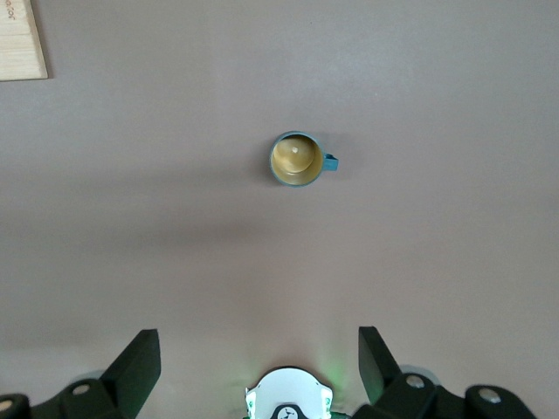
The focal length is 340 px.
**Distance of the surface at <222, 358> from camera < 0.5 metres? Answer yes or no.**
No.

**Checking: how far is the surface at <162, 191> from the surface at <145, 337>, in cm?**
51.1 centimetres.

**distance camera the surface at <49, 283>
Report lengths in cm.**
67.8 centimetres.

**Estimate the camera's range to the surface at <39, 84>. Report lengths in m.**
0.566 metres.

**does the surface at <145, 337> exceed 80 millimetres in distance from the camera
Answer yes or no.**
Yes.

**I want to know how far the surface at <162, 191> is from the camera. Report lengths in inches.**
24.3 inches.

